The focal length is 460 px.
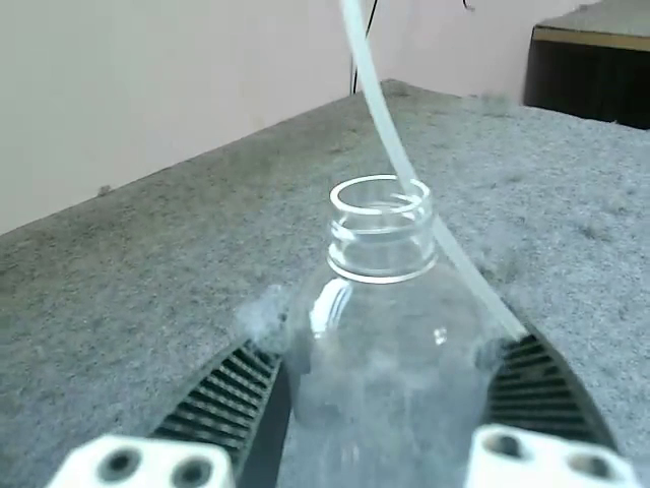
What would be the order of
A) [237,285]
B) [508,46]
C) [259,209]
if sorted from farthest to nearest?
1. [508,46]
2. [259,209]
3. [237,285]

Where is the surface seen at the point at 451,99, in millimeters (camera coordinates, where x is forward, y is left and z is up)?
(645, -178, 202)

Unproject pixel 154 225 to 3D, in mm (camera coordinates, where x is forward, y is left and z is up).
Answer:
(420, 155, 17)

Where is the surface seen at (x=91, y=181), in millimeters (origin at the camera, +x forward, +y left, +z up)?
(461, 233, 62)

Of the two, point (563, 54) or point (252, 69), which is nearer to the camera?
point (252, 69)

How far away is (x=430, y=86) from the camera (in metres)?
0.79

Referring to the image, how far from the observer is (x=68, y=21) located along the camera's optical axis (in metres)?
0.39

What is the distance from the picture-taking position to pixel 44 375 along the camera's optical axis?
0.28m

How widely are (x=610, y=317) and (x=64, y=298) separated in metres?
0.38

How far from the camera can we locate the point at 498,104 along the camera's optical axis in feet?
2.01

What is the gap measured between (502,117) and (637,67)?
2.227ft

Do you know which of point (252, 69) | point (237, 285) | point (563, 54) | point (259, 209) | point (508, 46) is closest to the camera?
point (237, 285)

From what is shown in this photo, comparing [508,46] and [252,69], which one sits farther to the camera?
[508,46]

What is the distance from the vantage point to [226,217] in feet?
1.39

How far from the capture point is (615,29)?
882mm

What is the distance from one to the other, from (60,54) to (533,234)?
428mm

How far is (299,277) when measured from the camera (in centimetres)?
34.6

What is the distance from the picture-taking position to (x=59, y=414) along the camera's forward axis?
0.849ft

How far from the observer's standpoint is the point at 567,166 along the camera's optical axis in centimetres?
45.8

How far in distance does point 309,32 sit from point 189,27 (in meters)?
0.17

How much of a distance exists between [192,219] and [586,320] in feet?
1.07

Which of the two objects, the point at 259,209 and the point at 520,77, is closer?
the point at 259,209

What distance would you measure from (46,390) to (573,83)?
4.080 feet
